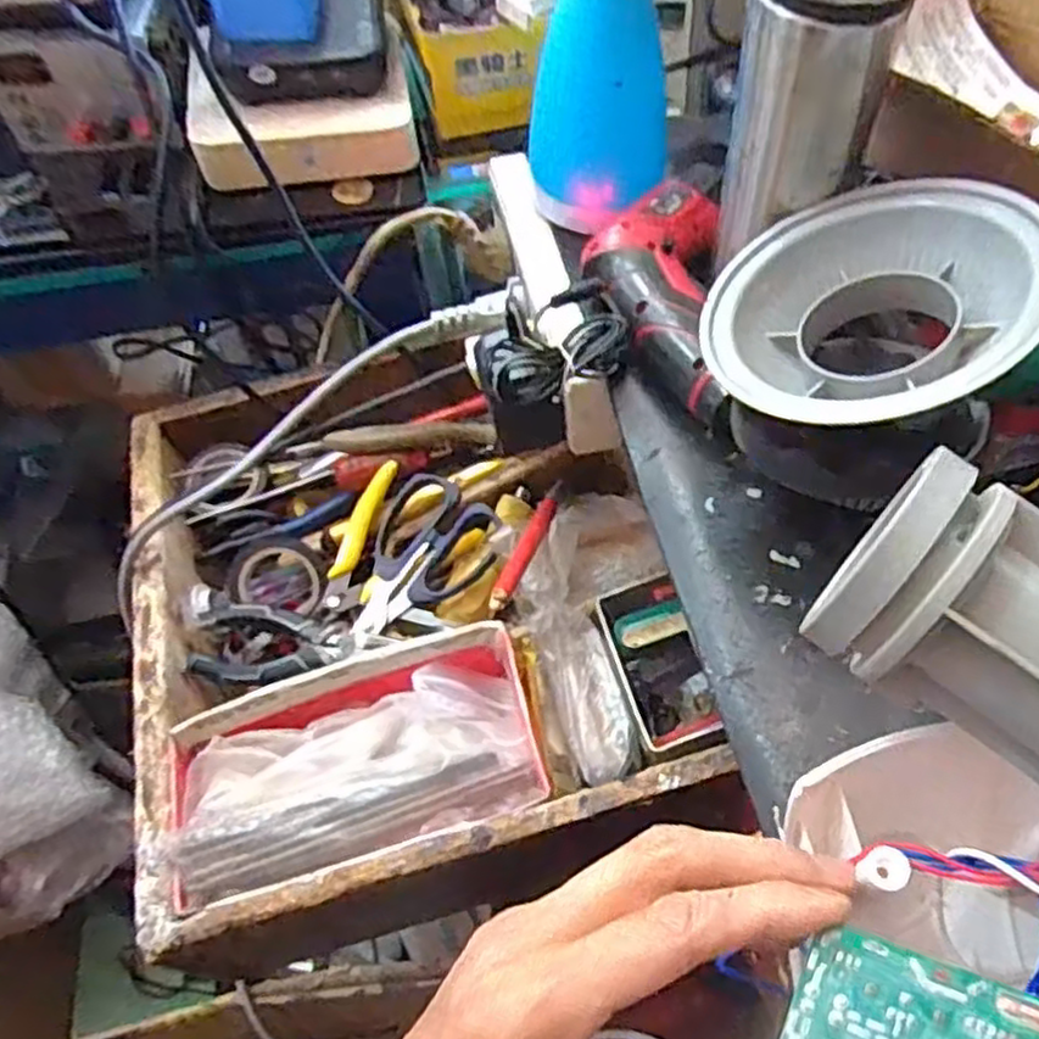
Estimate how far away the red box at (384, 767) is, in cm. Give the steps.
Edge pixels: (172, 838), (534, 726)
Physical span ≈ 21.9 cm
Span in the image = sqrt((534 - 172)^2 + (838 - 726)^2) = 379 px
Focal length ≈ 870 px
Distance = focal length * physical span / span in the image = 870 * 21.9 / 379 = 50.3 cm
